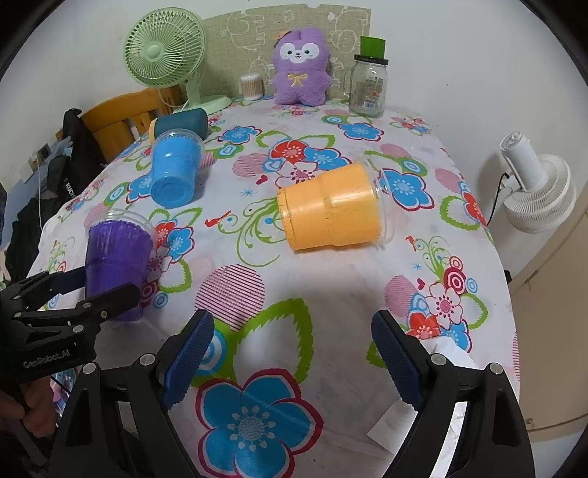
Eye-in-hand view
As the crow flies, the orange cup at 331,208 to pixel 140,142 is 530 mm.
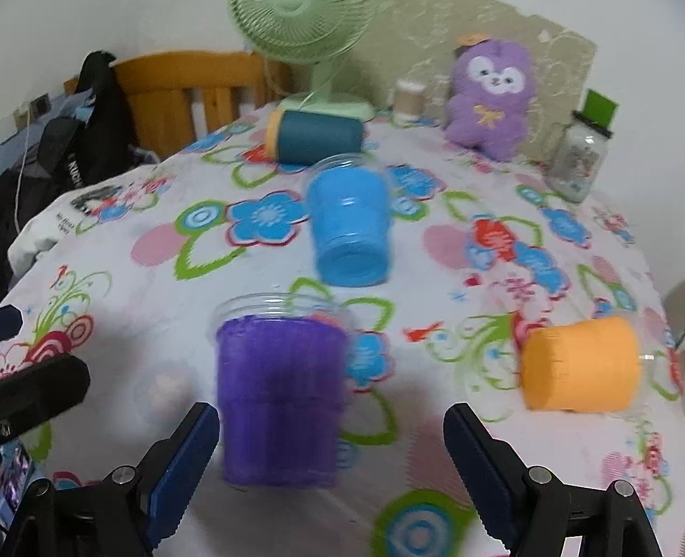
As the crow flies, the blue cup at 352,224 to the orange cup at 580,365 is 169 mm.
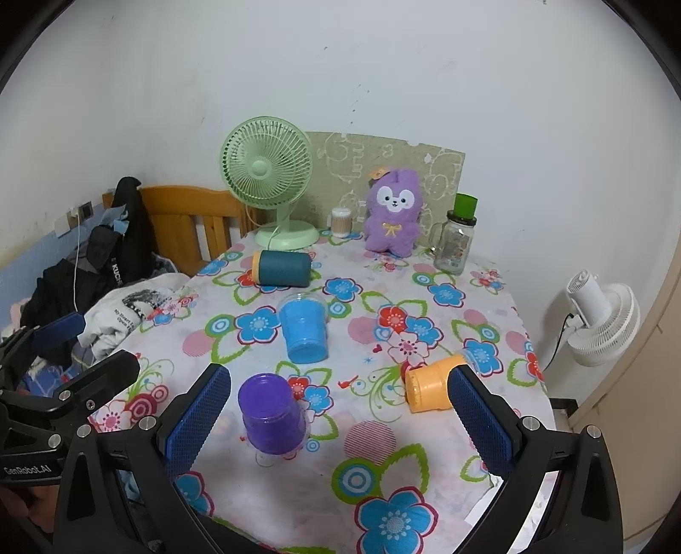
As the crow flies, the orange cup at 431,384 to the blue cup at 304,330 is 170 mm.
